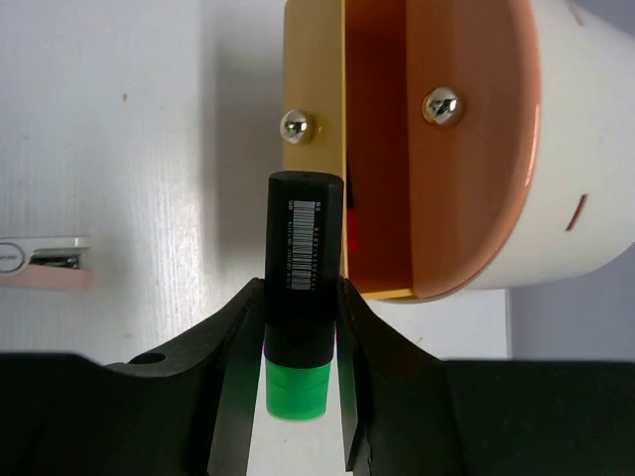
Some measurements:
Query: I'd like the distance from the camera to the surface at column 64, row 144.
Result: Its depth is about 0.302 m.
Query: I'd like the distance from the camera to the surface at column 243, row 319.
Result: Its depth is about 0.101 m.
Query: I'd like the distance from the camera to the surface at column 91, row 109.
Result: Its depth is about 0.311 m.
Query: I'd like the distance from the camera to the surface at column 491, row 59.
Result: Its depth is about 0.192 m.
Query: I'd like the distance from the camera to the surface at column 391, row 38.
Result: Its depth is about 0.313 m.
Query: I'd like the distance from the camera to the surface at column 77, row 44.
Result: Its depth is about 0.308 m.
